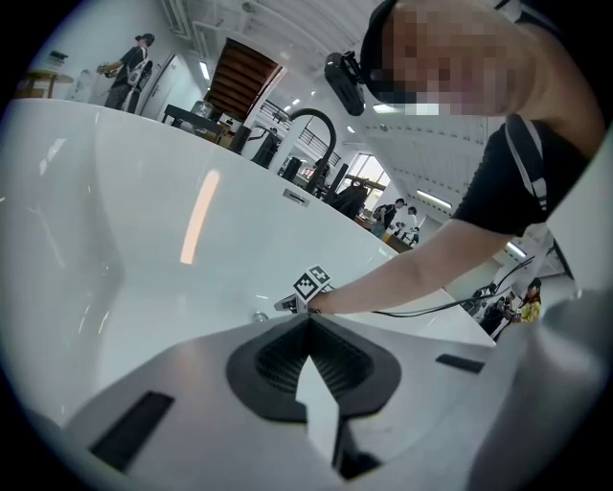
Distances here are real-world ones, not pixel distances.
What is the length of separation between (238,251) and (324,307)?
316 millimetres

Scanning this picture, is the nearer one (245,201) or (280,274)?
(245,201)

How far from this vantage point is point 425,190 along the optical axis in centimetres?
336.2

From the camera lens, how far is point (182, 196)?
31.9 centimetres

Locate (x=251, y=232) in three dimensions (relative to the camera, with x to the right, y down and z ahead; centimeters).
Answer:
(-17.7, -3.4, 44.5)

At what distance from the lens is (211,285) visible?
0.432 m

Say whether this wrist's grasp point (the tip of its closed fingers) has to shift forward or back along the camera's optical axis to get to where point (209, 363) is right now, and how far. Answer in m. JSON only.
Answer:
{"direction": "back", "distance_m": 0.059}

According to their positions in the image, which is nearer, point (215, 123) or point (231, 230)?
point (231, 230)

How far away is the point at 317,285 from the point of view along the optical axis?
39.3cm

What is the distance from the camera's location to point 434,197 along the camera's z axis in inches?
125.14

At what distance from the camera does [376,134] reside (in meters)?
2.798

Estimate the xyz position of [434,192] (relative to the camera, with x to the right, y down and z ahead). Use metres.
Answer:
(3.540, -1.411, 3.103)

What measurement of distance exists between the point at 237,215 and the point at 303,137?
2.943 metres

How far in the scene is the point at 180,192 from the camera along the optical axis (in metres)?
0.312

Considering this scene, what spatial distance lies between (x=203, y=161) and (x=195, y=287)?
39.6 centimetres

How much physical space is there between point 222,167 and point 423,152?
3695 millimetres

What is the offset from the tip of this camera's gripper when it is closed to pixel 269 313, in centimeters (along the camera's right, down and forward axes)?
(-15.4, 22.3, 41.7)

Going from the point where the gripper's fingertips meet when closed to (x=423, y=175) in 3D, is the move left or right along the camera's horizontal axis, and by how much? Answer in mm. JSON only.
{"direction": "right", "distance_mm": 2980}

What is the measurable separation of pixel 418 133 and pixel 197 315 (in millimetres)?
3709

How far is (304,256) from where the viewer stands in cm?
56.2

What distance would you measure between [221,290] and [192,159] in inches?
16.56

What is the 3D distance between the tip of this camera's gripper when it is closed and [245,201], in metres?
0.397

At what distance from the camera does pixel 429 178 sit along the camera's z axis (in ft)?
9.228

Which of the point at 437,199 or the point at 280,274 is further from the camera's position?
the point at 437,199

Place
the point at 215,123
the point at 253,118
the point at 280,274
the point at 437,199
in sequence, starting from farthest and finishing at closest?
the point at 437,199 → the point at 253,118 → the point at 215,123 → the point at 280,274

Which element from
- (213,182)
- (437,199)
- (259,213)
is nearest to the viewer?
(213,182)

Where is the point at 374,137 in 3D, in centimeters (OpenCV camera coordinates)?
(171.2, -264.7, 294.2)
